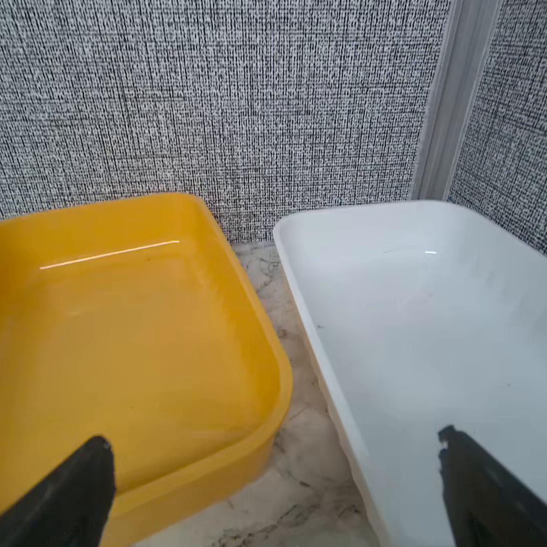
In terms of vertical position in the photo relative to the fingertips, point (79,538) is further down.
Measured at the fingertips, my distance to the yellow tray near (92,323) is 32.8 centimetres.
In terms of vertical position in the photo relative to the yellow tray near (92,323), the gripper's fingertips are further down.
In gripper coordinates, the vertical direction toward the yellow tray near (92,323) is down.
